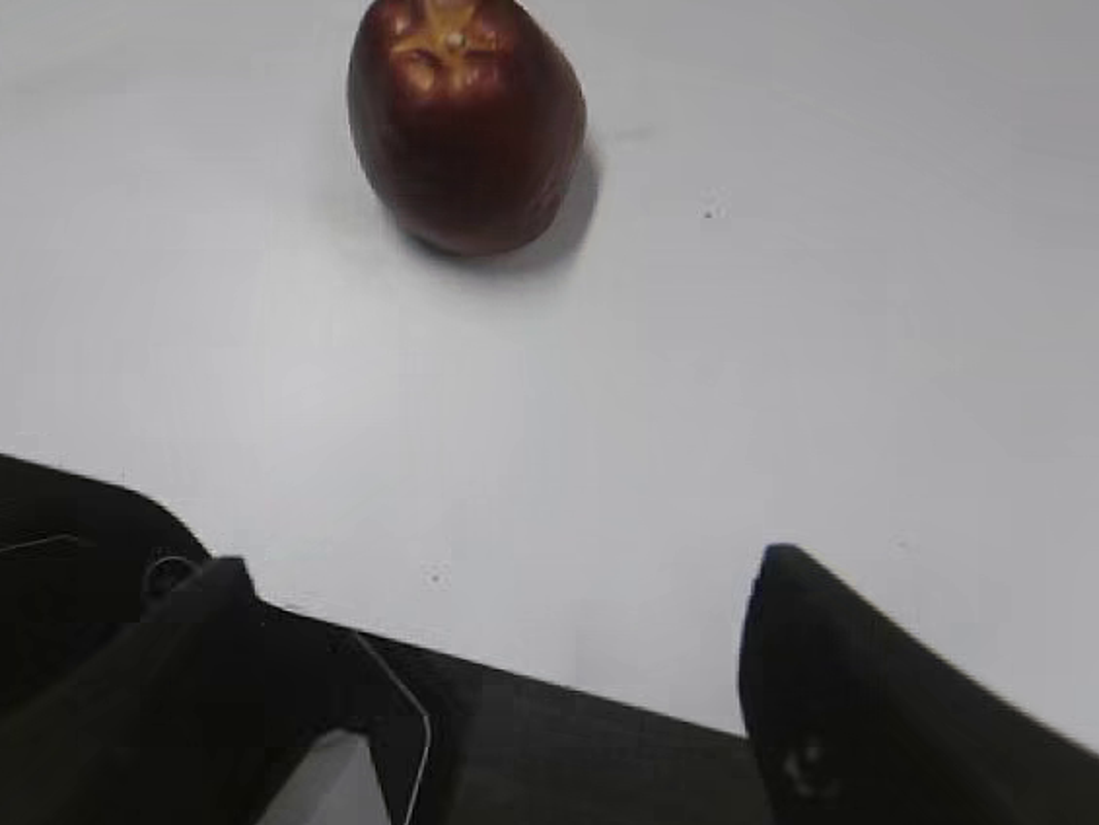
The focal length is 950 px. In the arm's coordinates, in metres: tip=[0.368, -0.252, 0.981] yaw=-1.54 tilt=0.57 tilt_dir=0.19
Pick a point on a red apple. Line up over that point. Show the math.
Red apple: at (467, 111)
Where the gripper would land: (557, 590)
Error right in the picture: about -0.020 m
Error up in the picture: about 0.129 m
Picture right, in the arm's axes = (cos(yaw), sin(yaw)) = (cos(-1.54), sin(-1.54)) = (0.031, -1.000)
Picture up, in the arm's axes = (-sin(yaw), cos(yaw)) = (1.000, 0.031)
Move = error right * picture right + error up * picture up = -0.020 * (0.031, -1.000) + 0.129 * (1.000, 0.031) = (0.128, 0.024) m
New position = tip + move = (0.368, -0.252) + (0.128, 0.024) = (0.496, -0.228) m
Length of the move = sqrt(0.128^2 + 0.024^2) = 0.130 m
Lined up already (within 0.02 m)? 0.130 >= 0.02, so no
